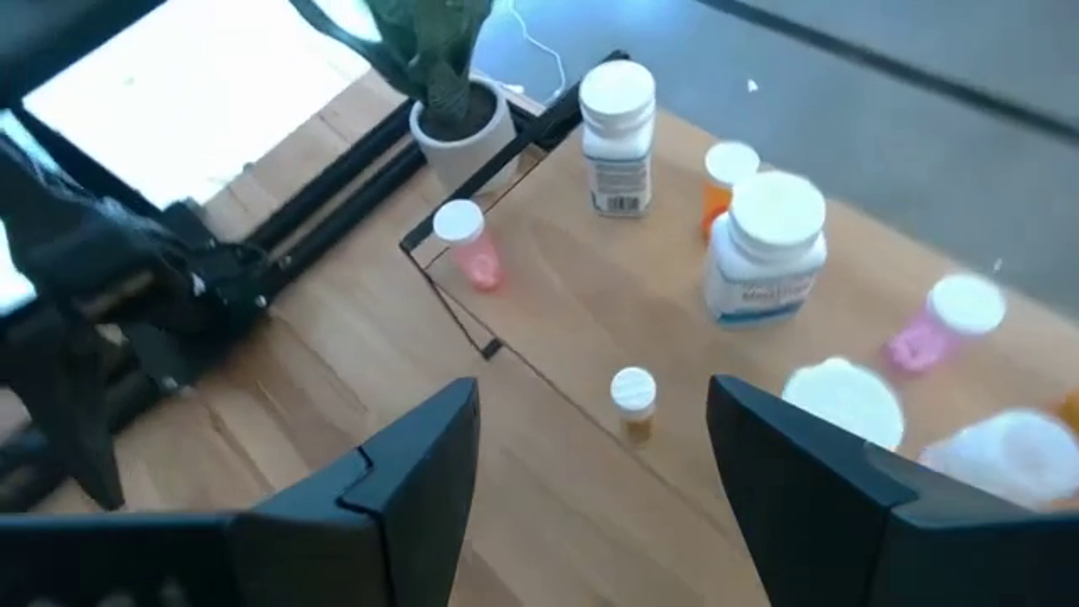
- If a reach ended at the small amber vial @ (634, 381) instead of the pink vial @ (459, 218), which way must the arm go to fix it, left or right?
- Left.
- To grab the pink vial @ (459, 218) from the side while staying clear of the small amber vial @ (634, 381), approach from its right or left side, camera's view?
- Left.
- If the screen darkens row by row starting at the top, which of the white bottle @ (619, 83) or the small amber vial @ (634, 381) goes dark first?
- The white bottle.
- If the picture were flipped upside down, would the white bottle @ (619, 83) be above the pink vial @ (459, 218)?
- No.
